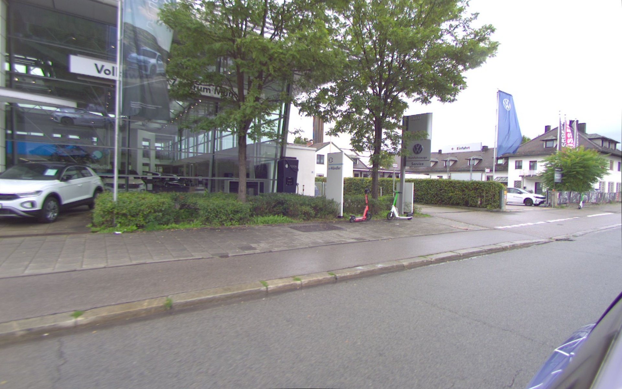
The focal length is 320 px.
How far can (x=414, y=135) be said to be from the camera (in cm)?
1358

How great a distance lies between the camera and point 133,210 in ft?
27.5

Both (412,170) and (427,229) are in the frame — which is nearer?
(427,229)

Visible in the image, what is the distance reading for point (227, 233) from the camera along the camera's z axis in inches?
336

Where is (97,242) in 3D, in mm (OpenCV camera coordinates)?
(-4458, 1055, 6845)

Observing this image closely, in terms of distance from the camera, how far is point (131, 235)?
7623 millimetres

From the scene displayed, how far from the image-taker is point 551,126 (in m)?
52.3

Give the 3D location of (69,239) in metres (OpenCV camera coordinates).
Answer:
(-5.17, 1.01, 7.01)

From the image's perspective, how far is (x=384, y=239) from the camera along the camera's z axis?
8790 millimetres

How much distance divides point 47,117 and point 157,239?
111 feet

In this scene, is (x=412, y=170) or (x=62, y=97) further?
(x=412, y=170)

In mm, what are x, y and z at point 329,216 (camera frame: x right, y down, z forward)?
(847, 938, 12159)

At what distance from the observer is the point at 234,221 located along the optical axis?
979 cm

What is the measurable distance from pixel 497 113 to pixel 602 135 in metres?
39.8

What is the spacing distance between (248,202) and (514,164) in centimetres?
5390

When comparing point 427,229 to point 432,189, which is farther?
point 432,189

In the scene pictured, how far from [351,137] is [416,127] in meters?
3.33

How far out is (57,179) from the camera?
8.88 m

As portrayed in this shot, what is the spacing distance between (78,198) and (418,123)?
13773 mm

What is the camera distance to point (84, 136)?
33.0 meters

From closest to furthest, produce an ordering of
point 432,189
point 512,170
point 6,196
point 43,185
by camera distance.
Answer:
1. point 6,196
2. point 43,185
3. point 432,189
4. point 512,170

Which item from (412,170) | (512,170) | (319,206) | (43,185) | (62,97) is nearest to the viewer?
(43,185)

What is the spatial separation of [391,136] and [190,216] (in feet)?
26.8
